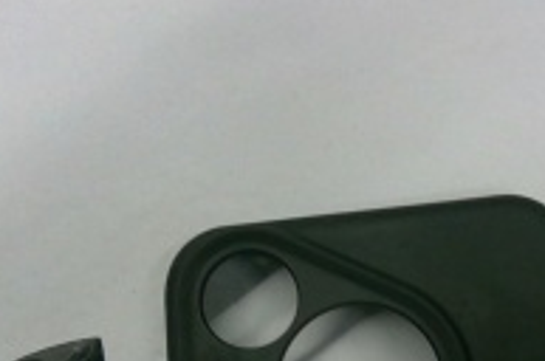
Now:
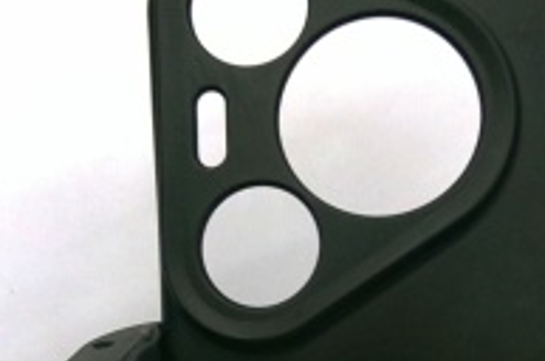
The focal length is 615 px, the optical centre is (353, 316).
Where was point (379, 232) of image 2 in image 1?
moved
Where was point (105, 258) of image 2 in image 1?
[1, 110]
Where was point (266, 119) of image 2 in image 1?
moved
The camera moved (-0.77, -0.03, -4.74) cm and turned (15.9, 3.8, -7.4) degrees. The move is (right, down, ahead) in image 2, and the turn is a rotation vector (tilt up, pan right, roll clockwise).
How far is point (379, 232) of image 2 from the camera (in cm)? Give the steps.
In image 1: it moved, so can't triangulate
Depth by eye ≈ 8.0 cm
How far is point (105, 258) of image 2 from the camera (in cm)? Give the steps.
In image 1: (1, 110)
Lens distortion: small
With the camera's turn undone = (1, 110) rotated by (-15.9, -3.8, 7.4) degrees = (-13, 239)
Shift in x = -13 − 105 = -118 px
Pixels from centre = -13 − 353 = -366 px
Depth = (focal length × move right − pixels from centre × move ahead) ÷ shift = (615 × (-0.77) − (-366) × (-4.74)) ÷ (-118) = (-473.55 − 1734.84) ÷ (-118) = -2208.39 ÷ (-118) = 18.7 cm
